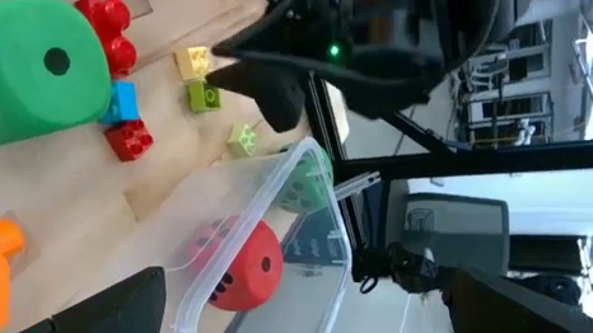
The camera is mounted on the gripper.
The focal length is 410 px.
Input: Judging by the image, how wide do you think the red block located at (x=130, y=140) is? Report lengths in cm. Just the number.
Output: 4
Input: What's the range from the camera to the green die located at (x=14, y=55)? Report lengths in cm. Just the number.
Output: 23
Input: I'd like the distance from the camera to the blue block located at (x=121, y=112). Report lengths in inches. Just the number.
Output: 14
